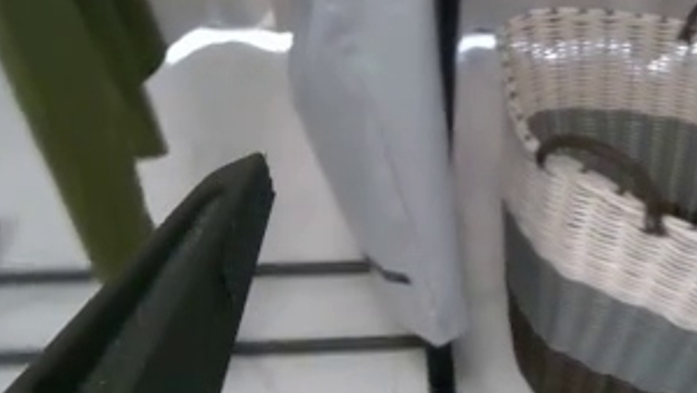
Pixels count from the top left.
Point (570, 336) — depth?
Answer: Point (570, 336) sits about 85.8 centimeters away.
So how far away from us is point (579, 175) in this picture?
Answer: It's 69.4 centimeters away.
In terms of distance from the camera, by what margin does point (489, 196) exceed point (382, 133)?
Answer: About 66.4 centimeters further away.
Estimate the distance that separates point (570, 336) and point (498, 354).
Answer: Best guess: 23.8 centimeters.
